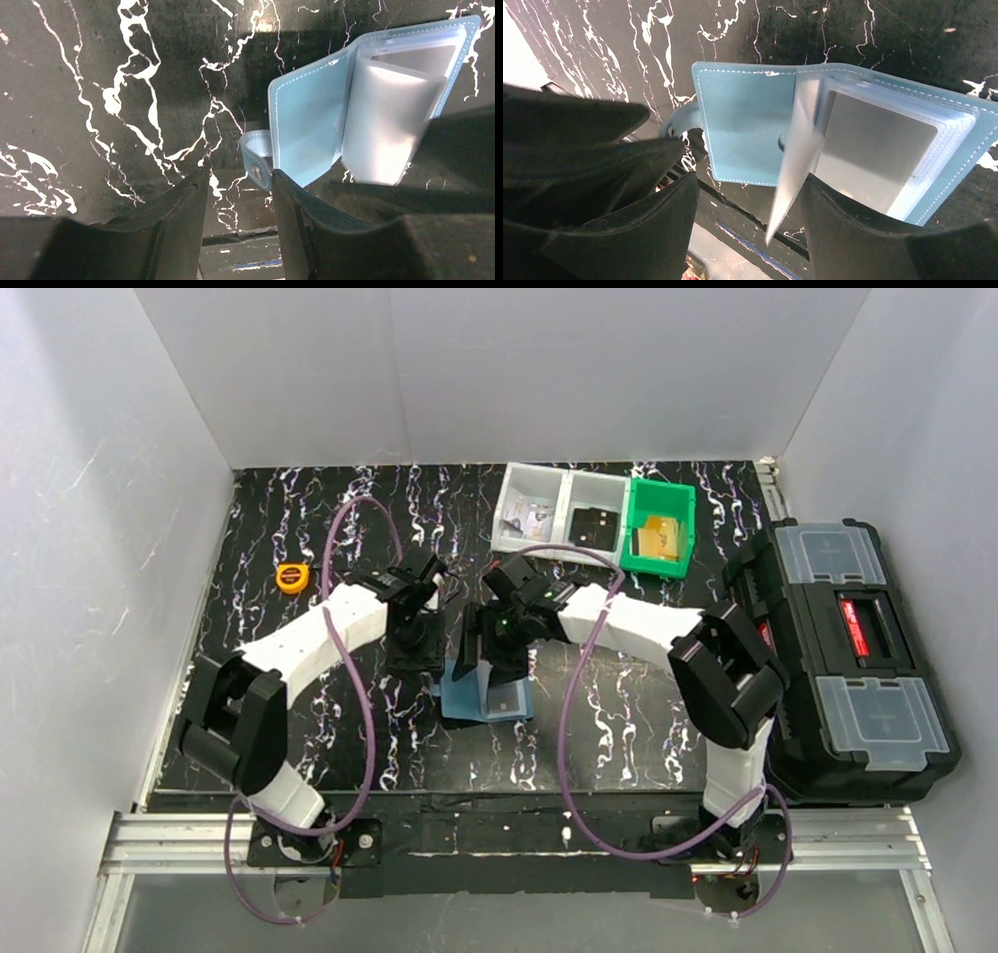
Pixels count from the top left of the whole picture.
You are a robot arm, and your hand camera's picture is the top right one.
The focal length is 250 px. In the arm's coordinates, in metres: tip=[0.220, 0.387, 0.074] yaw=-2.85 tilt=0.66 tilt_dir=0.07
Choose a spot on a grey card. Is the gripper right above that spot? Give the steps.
Grey card: at (876, 151)
Where the gripper would land: (777, 144)
Gap right in the image ≈ 0.057 m
Gap up in the image ≈ 0.018 m, ignoring height (the point only appears below the landing spot because of the viewpoint)
Image right, in the arm's axes = (cos(yaw), sin(yaw)) = (cos(-2.85), sin(-2.85)) = (-0.958, -0.287)
Image up, in the arm's axes = (-sin(yaw), cos(yaw)) = (0.287, -0.958)
Move = gap right * image right + gap up * image up = 0.057 * (-0.958, -0.287) + 0.018 * (0.287, -0.958) = (-0.049, -0.034) m
New position = tip + move = (0.220, 0.387) + (-0.049, -0.034) = (0.171, 0.353) m
Length of the move = sqrt((-0.049)^2 + (-0.034)^2) = 0.060 m
Lined up (within 0.02 m)? 0.060 >= 0.02, so no
